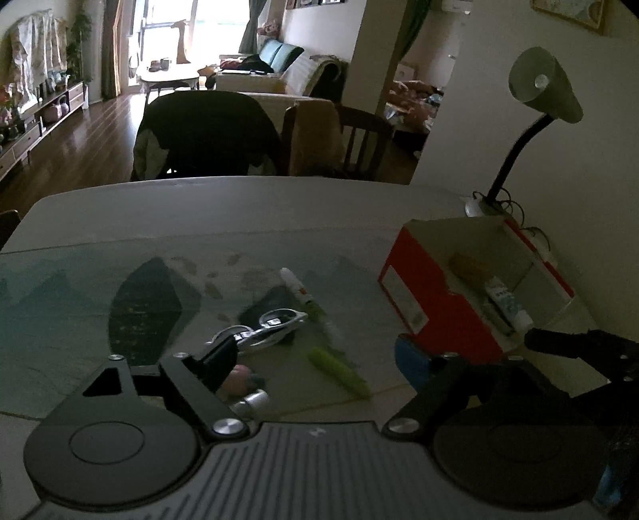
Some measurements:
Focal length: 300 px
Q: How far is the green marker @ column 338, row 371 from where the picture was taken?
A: 31 cm
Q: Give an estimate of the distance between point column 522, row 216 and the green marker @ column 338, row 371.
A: 73 cm
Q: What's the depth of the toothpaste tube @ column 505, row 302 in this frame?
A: 40 cm
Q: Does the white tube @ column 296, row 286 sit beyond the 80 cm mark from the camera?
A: No
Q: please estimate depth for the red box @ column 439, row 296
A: 32 cm
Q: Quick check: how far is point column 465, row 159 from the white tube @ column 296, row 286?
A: 91 cm
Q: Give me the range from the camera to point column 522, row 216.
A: 70 cm
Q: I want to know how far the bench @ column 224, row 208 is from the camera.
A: 49 cm
